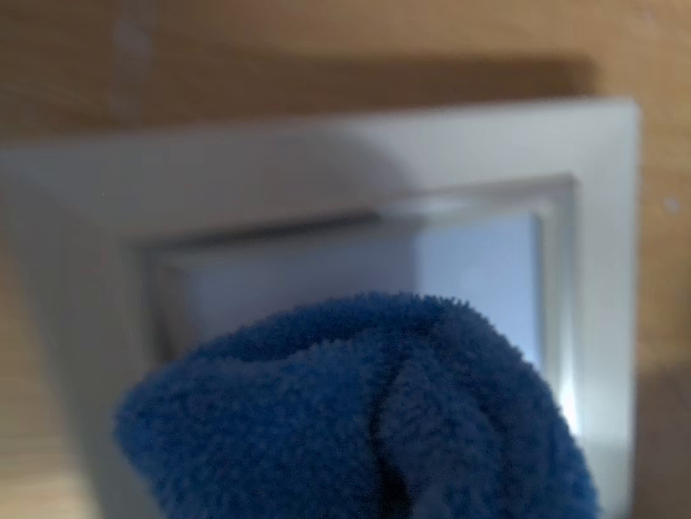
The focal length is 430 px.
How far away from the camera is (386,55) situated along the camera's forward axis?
11.5 centimetres

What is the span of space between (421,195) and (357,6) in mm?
47

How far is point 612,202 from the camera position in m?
0.11

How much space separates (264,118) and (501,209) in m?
0.06

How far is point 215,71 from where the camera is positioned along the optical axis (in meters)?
0.11

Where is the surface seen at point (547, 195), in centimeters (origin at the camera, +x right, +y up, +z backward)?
(5.4, 1.5, -11.3)

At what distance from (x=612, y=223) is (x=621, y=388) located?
1.79 inches

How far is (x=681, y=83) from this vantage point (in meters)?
0.14

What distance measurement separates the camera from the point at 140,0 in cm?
10.2

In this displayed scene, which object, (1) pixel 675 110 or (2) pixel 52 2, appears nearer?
(2) pixel 52 2

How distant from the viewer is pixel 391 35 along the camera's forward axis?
114 mm

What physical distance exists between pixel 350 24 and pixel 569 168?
6.4 cm

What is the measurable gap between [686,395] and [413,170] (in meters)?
0.14

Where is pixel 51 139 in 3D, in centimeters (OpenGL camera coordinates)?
(-6.2, 2.3, -10.1)

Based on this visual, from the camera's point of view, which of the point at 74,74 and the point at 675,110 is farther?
the point at 675,110

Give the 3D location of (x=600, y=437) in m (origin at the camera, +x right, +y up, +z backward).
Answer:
(0.075, -0.049, -0.118)

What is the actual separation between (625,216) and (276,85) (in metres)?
0.10

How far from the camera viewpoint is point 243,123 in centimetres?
10.9

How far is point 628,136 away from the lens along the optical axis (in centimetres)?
11.1

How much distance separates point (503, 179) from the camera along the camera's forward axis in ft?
0.34

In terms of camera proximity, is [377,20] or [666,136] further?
[666,136]
